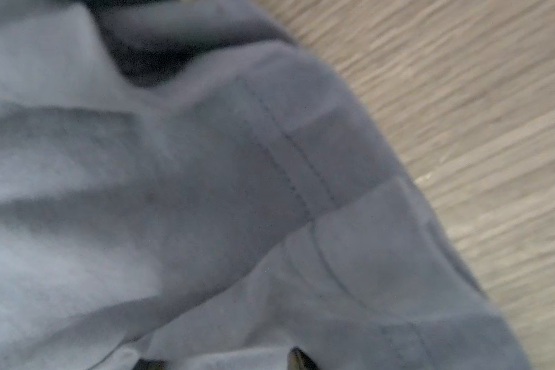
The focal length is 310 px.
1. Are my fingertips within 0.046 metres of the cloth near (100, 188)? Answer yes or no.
no
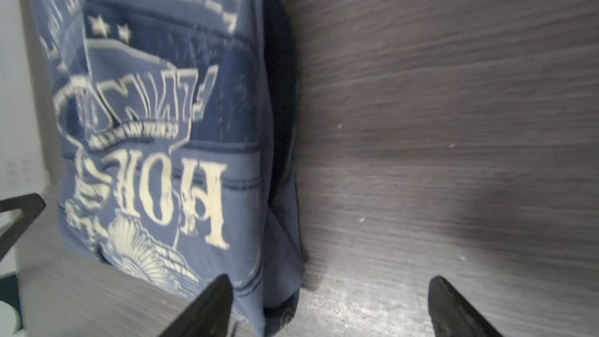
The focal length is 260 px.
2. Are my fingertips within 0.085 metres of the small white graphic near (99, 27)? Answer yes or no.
no
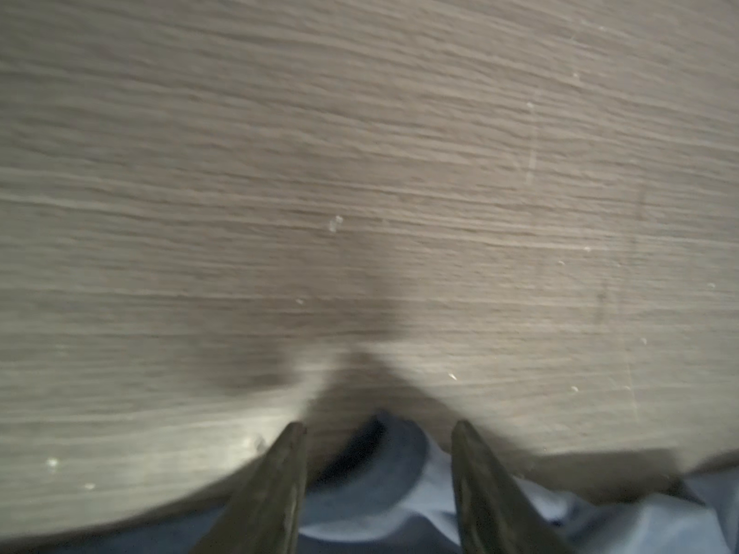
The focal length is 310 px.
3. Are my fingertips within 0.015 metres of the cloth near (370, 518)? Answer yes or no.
no
